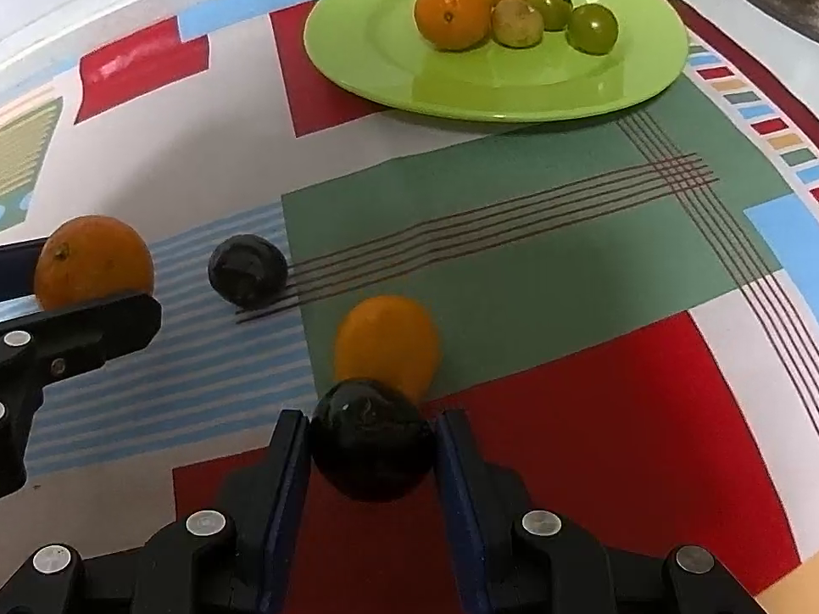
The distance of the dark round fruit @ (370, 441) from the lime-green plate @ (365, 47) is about 22.8 cm.
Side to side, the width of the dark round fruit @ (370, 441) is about 2.9 cm.
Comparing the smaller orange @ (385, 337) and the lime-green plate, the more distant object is the lime-green plate.
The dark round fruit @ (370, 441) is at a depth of 10.8 cm.
